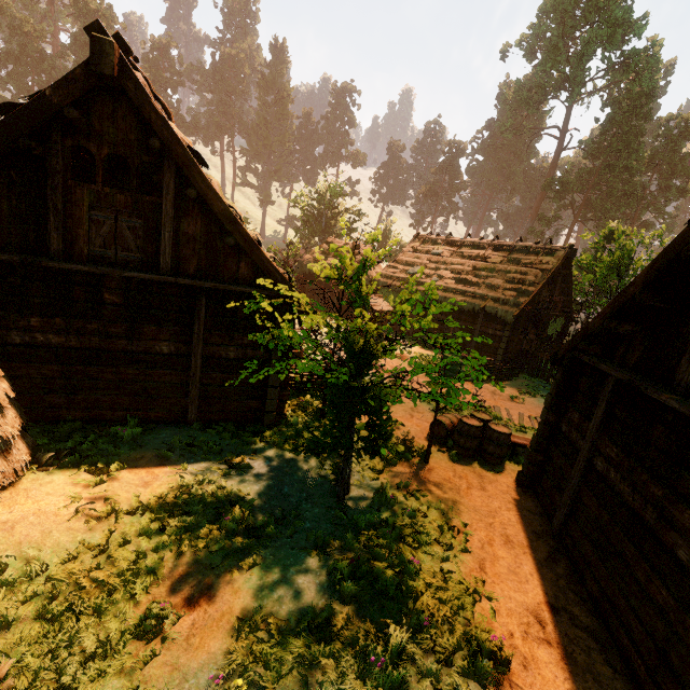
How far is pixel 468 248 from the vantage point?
25844 mm

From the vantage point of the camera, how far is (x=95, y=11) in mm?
45125

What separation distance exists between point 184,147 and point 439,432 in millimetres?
9738

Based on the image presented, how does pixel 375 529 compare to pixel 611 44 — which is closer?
pixel 375 529

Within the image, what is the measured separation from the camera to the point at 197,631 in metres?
4.46

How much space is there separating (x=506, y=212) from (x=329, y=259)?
47.4 m

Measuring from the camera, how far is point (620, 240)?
70.1 feet

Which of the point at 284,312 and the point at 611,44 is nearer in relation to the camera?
the point at 284,312

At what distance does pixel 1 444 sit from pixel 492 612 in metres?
8.06

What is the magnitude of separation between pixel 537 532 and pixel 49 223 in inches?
476

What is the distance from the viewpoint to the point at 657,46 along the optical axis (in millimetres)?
40531

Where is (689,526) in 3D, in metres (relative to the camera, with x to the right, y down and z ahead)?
(4.38, 2.31, 4.39)

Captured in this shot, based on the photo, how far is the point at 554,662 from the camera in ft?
15.7

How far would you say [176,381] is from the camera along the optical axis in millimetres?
8633

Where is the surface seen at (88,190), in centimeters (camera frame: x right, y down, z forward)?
(-541, -327, 729)

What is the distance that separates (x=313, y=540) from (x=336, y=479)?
1.89 m

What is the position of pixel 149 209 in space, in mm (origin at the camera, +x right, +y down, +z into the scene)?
(-4380, -3029, 7723)

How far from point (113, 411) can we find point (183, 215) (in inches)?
197

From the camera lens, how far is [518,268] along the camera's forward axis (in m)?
21.9

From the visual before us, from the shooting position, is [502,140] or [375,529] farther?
[502,140]

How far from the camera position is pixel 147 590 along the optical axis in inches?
191

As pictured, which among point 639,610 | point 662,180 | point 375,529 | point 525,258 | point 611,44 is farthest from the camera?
point 662,180

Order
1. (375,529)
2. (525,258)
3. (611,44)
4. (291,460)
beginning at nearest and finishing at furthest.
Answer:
(375,529) < (291,460) < (525,258) < (611,44)
